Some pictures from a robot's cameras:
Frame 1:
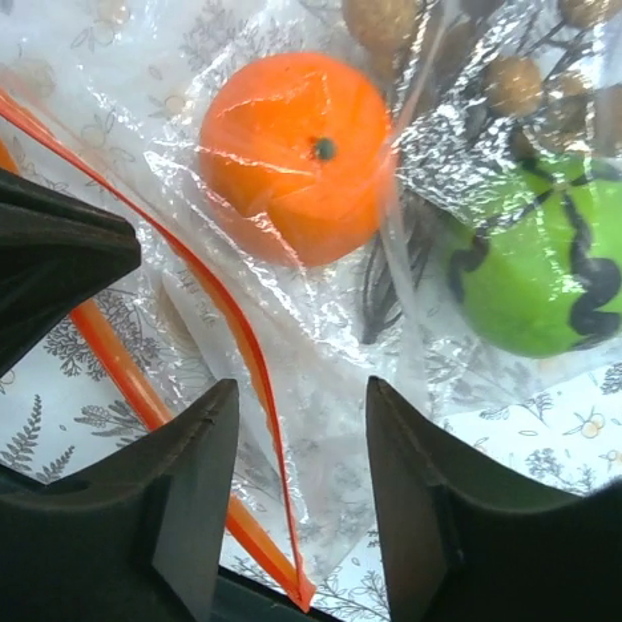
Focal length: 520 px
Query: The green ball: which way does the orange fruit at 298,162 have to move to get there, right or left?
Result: Right.
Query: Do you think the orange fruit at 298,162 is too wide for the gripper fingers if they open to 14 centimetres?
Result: Nope.
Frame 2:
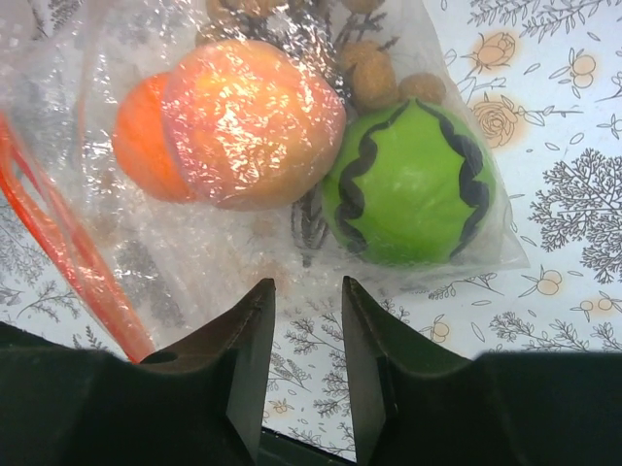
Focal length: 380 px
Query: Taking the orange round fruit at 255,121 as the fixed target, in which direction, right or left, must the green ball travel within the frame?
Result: Left.
